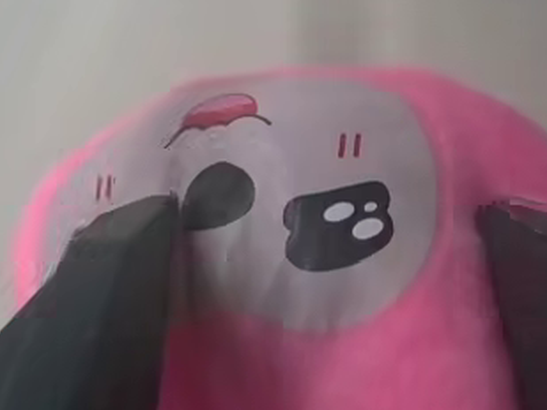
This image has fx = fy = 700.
Depth order question: does pixel (x=351, y=37) come after pixel (x=261, y=156) going away from the camera?
Yes.

Work out how far pixel (x=429, y=220) is from the camera's viewpoint. (Unit: centimetres)
About 9.3 cm.

What's the depth of pixel (x=218, y=299) in this frame (centimetres)?
About 9.7 cm.

Camera-to-pixel (x=542, y=262) range (centimetres)?
About 7.9 cm.

